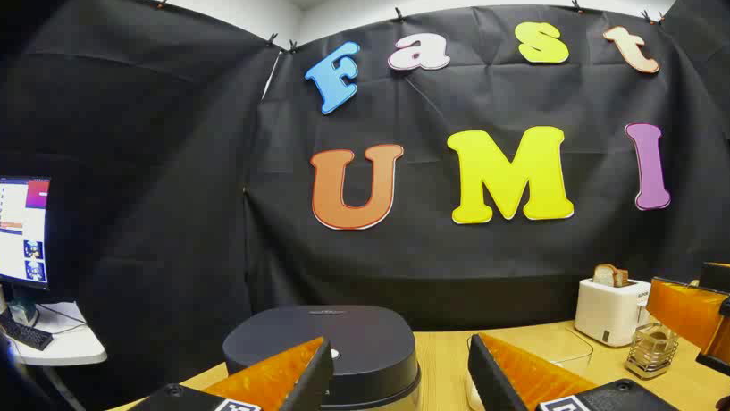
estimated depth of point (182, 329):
69.8 centimeters
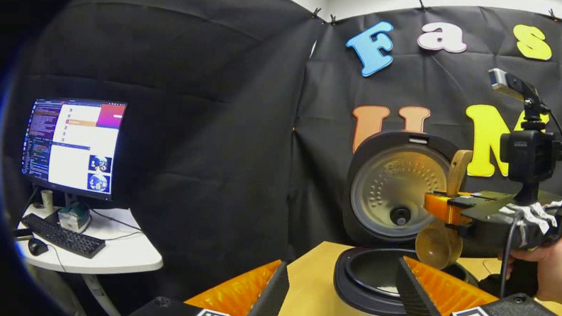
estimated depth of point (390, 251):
32.7 centimeters
